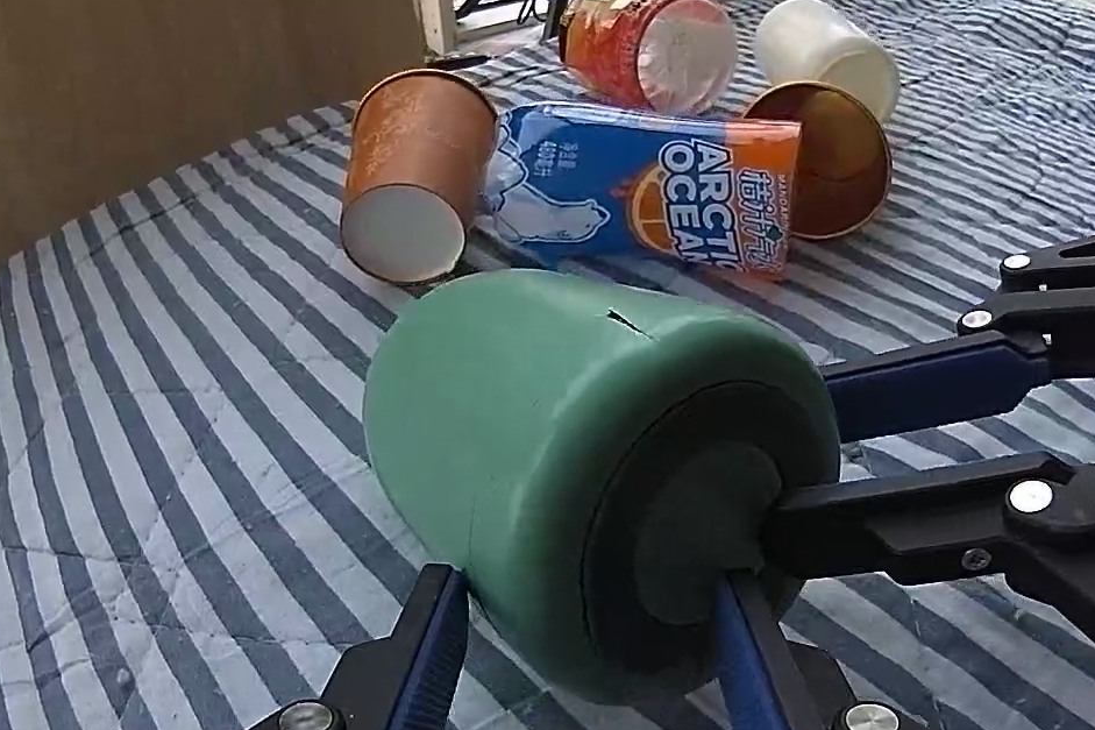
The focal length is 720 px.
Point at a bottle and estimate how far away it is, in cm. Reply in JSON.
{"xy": [642, 48], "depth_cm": 38.2}
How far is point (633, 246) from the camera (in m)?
0.28
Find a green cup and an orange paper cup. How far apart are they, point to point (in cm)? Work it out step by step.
Green cup: at (562, 438), depth ≈ 10.4 cm
Orange paper cup: at (413, 179), depth ≈ 25.9 cm
Difference in the image plane ≈ 10.7 cm
Depth difference = 25.9 - 10.4 = 15.5 cm
Total distance = √(difference in the image plane² + depth difference²) = √(10.7² + 15.5²) = 18.8 cm
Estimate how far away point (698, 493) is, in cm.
11.5
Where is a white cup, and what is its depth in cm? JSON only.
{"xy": [831, 48], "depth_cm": 36.8}
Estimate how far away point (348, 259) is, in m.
0.31
